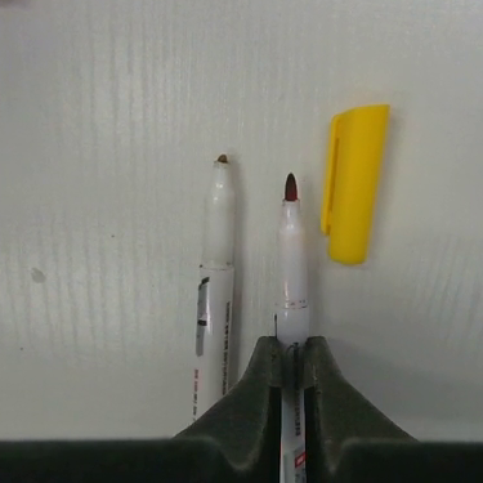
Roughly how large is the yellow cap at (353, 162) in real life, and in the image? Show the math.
True size ≈ 4.0 cm
Endpoints: (340, 262), (361, 107)
Size in the image = √((361 - 340)² + (262 - 107)²) = 156 px
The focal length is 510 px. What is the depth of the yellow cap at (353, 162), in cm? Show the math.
Depth = focal length · true size / size in the image = 510 · 4.0 / 156 = 13.1 cm
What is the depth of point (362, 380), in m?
0.157
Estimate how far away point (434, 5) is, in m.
0.124
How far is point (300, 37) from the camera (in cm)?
12.8
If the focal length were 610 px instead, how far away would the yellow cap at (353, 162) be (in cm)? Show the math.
Depth = focal length · true size / size in the image = 610 · 4.0 / 156 = 15.6 cm
